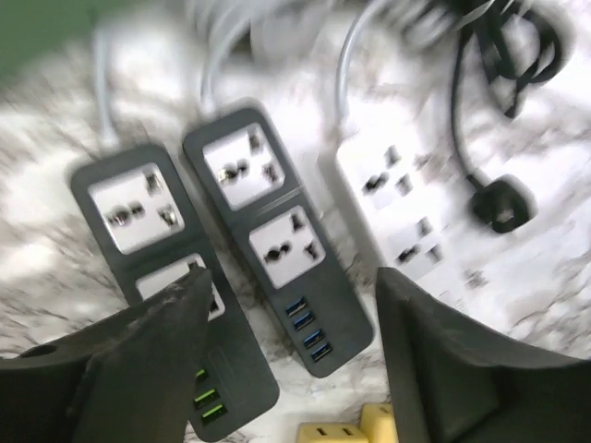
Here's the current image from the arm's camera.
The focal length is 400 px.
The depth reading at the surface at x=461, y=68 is 29 cm.
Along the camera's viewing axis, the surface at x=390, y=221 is 24 cm out.
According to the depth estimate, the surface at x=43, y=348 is 8 cm from the camera.
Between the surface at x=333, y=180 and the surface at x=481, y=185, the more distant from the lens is the surface at x=481, y=185.
